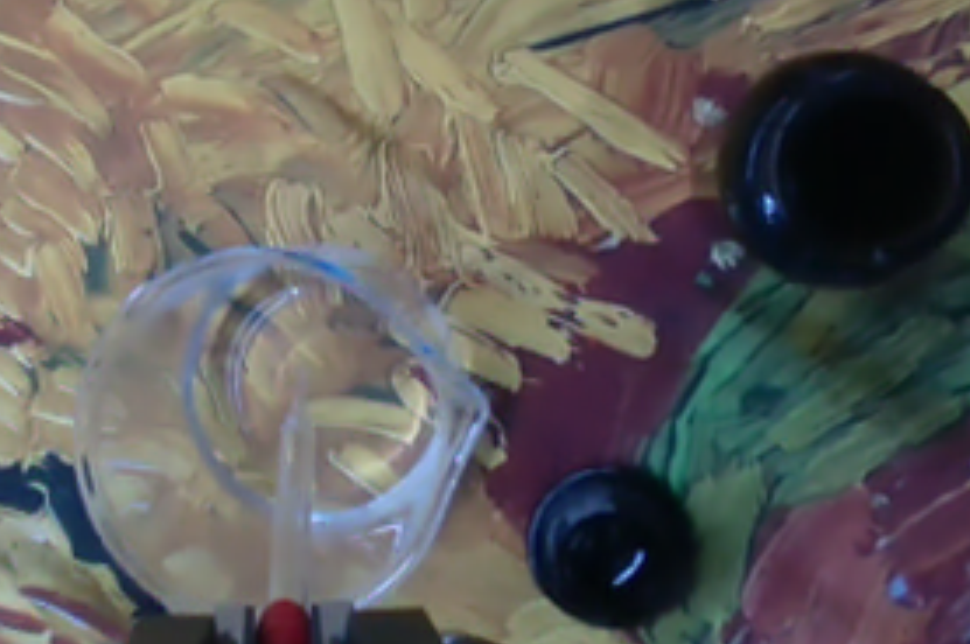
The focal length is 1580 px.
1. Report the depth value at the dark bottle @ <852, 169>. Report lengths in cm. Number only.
33.7
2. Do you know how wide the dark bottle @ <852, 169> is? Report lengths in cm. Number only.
5.5
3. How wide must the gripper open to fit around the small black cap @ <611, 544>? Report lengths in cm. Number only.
4.5
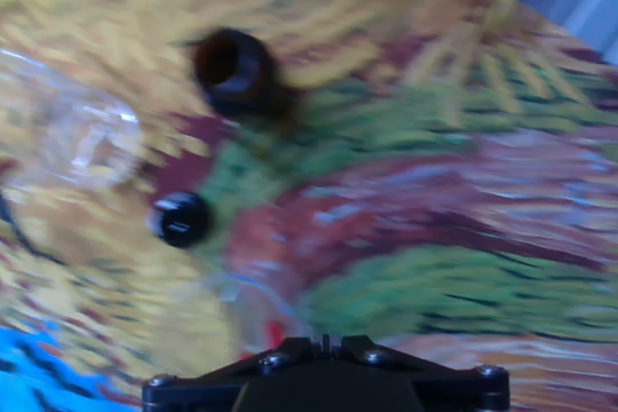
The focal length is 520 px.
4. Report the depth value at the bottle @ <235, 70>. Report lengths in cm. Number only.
31.9
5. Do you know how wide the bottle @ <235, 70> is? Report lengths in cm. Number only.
5.1
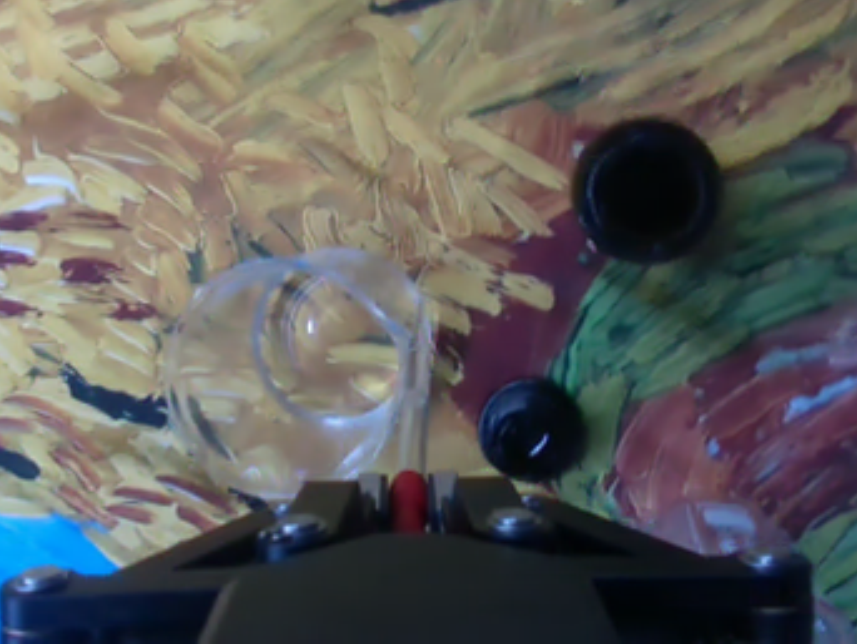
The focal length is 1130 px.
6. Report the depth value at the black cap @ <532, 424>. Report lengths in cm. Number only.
47.4
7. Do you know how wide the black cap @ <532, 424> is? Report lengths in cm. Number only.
4.6
